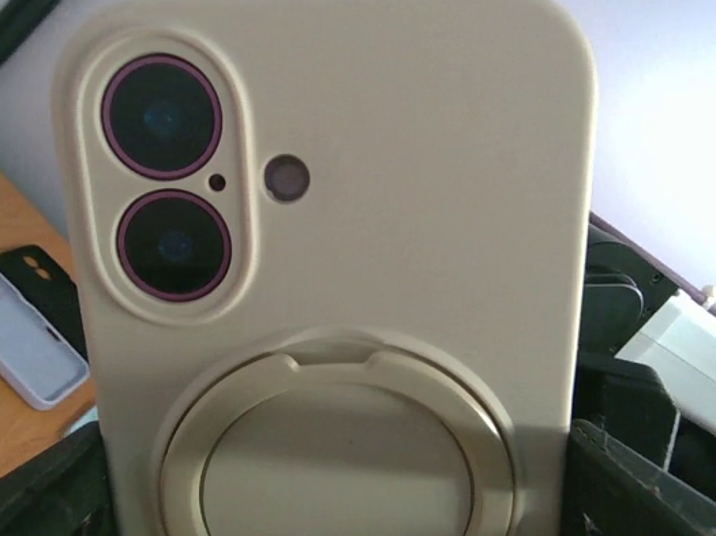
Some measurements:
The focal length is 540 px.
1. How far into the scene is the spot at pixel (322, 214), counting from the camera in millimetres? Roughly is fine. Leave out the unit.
67
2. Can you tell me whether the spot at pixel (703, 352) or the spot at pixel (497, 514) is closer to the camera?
spot at pixel (497, 514)
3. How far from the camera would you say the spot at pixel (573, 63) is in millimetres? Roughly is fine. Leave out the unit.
65
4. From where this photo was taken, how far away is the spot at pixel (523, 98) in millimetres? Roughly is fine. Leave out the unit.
65
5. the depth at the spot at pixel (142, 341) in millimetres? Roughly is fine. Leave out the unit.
71
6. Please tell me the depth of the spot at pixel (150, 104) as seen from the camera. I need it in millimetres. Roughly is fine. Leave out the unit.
65
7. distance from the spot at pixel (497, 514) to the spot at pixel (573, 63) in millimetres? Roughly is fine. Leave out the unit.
61
